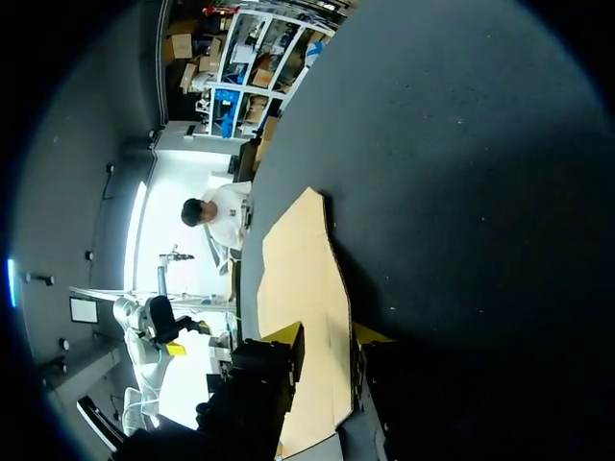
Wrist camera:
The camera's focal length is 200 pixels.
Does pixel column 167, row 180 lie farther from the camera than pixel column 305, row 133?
yep
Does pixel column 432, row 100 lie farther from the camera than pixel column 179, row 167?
nope
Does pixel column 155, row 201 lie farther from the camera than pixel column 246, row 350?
yep
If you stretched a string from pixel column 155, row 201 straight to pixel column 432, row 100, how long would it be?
3.78 metres
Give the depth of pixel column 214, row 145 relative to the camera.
2.83 metres
